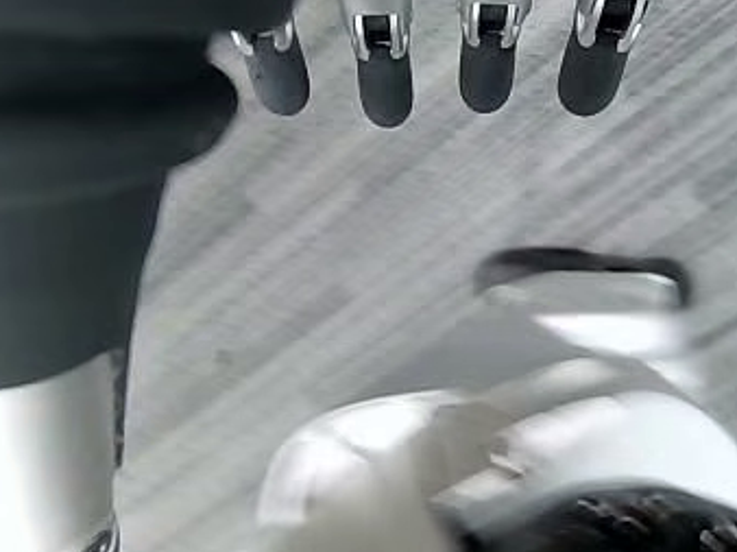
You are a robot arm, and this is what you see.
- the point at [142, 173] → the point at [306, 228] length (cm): 56.7
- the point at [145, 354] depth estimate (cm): 70.9
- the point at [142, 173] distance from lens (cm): 6.4
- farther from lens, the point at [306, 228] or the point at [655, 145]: point at [306, 228]
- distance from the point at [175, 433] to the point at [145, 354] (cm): 9.2
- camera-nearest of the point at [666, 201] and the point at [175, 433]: point at [666, 201]
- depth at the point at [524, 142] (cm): 56.6
